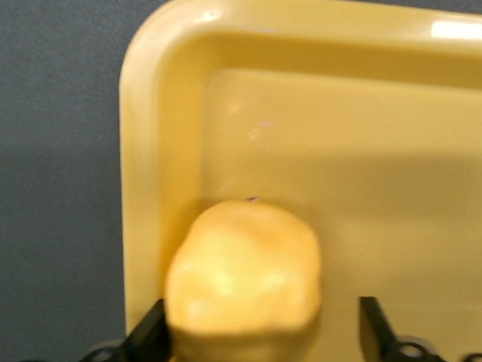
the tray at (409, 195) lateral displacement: Right: 0.064 meters
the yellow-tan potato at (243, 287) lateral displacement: Left: 0.004 meters
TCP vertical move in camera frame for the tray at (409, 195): Up
